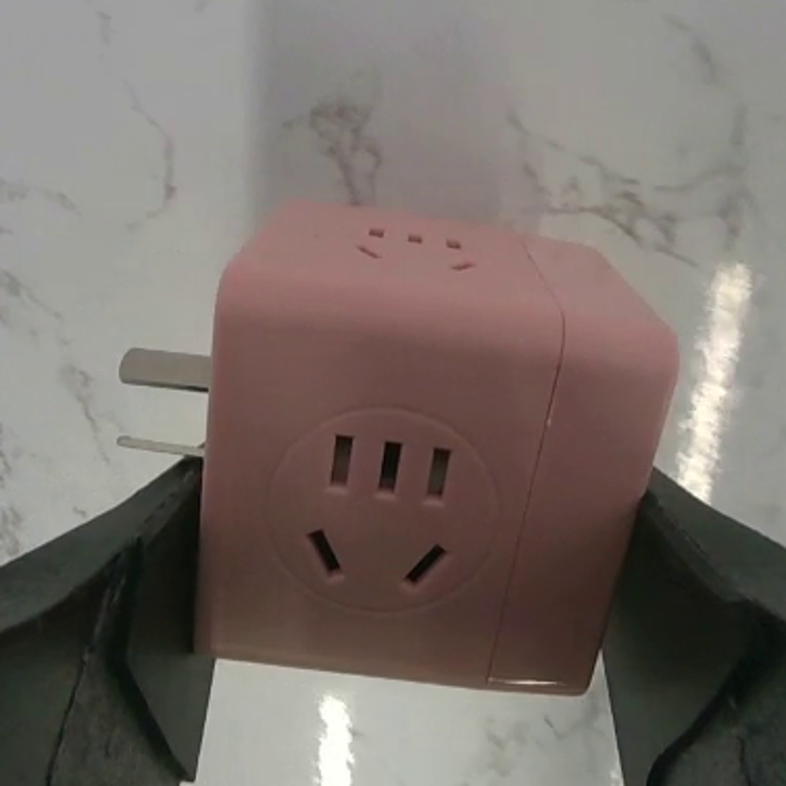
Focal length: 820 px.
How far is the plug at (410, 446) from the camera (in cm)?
10.8
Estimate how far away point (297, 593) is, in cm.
11.3
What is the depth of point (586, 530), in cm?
11.1
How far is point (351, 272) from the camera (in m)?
0.107
